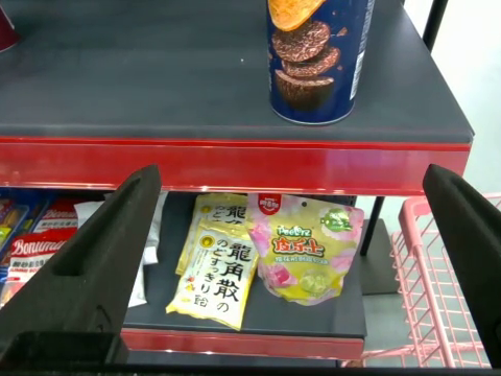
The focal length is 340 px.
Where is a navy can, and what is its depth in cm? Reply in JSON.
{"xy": [317, 27], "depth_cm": 20.6}
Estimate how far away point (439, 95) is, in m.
0.29
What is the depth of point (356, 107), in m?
0.28
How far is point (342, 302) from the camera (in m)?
0.62
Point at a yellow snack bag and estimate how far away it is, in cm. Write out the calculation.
Position in the image: (217, 277)
Opposite edges: (203, 317), (226, 224)
Span in pixels = sqrt((226 - 203)^2 + (317 - 224)^2) = 96 px
Real span: about 17.8 cm
Distance from the camera = focal length * real span / span in pixels = 340 * 17.8 / 96 = 63.0 cm
